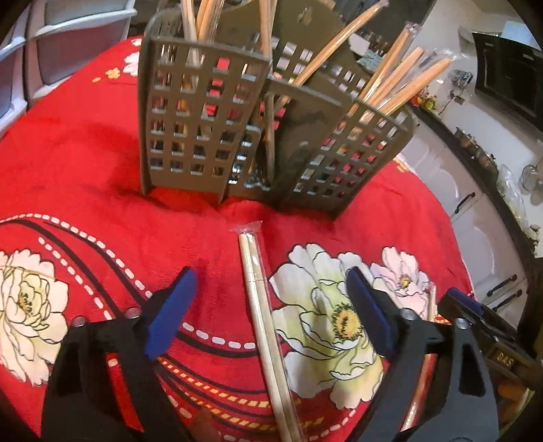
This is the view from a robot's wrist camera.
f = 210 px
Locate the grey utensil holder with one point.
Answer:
(208, 126)
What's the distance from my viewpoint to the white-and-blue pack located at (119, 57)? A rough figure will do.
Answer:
I don't see a white-and-blue pack.
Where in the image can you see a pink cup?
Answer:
I don't see a pink cup.
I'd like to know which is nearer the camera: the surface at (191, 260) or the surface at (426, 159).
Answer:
the surface at (191, 260)
